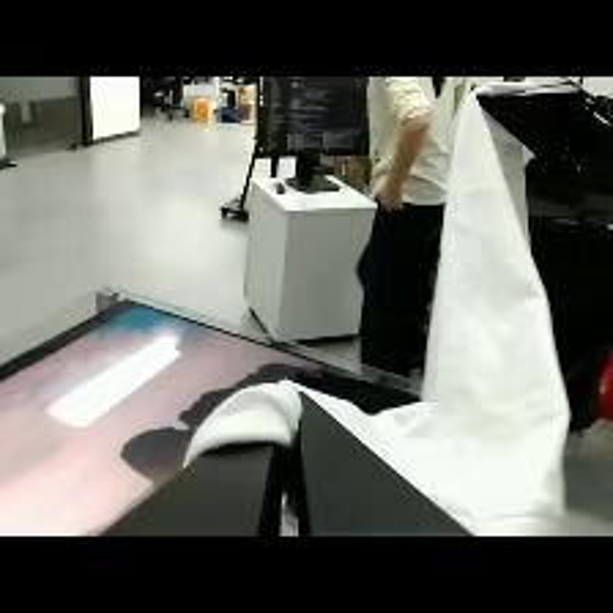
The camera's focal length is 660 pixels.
Give the depth of pixel (589,474) relative to the camera. Use metres. 1.160
Of the two, pixel (83,379) and pixel (64,444), which is closest to the camera? pixel (64,444)
Not the pixel distance, the real one: how far is pixel (184,433) from pixel (589,474)? Use metres. 0.716
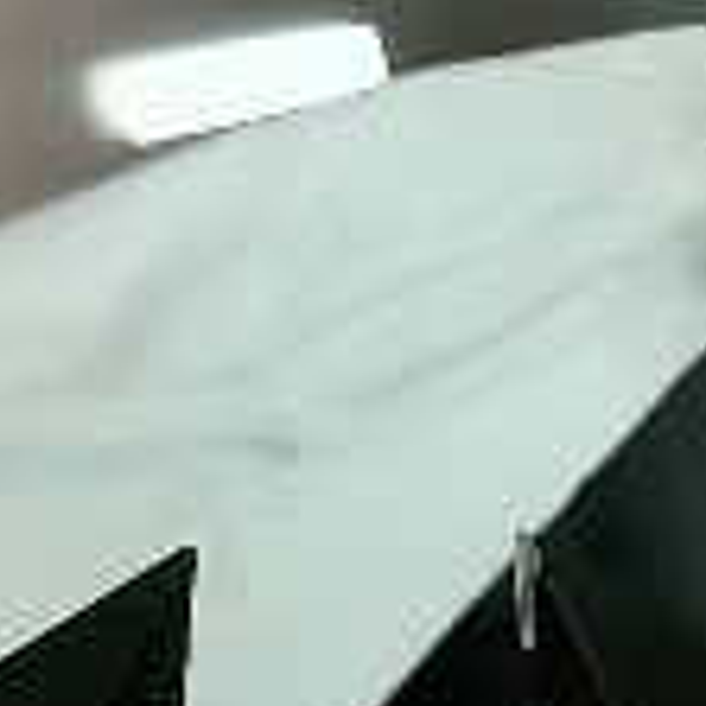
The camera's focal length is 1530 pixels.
Give the depth of pixel (41,524) relative to the camera. Use metres. 0.404
Not the pixel distance, the real one: how far is pixel (480,162) from pixel (651,41)? Use metres. 0.206
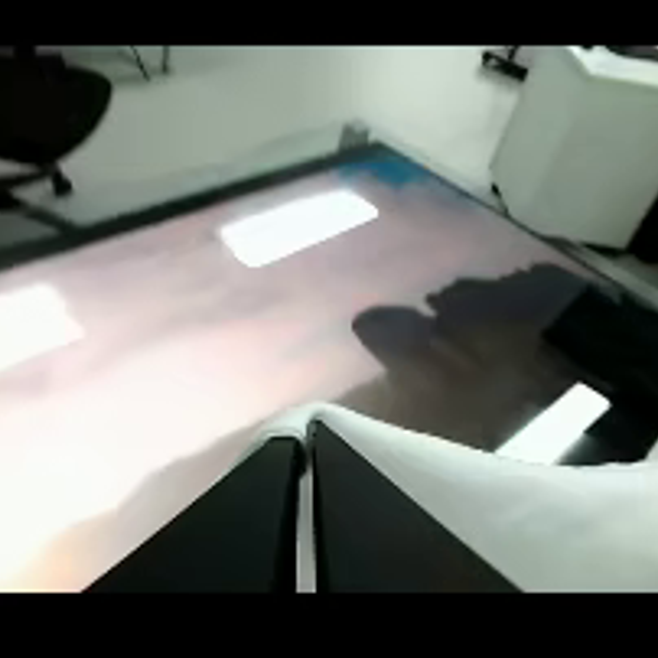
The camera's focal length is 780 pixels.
Give the depth of pixel (118,252) relative to the camera. Use metres. 1.044
Not the pixel distance, the real one: how far is pixel (346,291) from pixel (118,252)? Use metres. 0.315
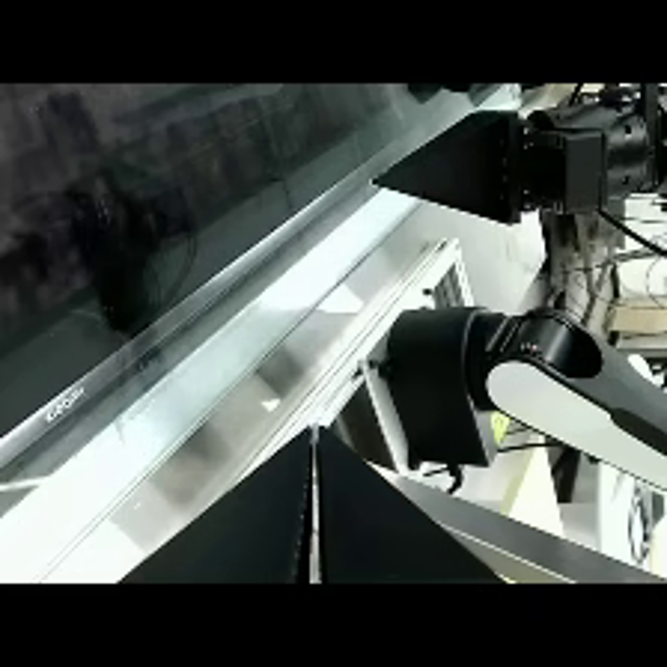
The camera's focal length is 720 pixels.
Give the depth of pixel (388,299) relative to the camera. Use metres. 0.658
Not the pixel distance, the real one: how far is pixel (388,299) from pixel (174,317)? Use metres. 0.263
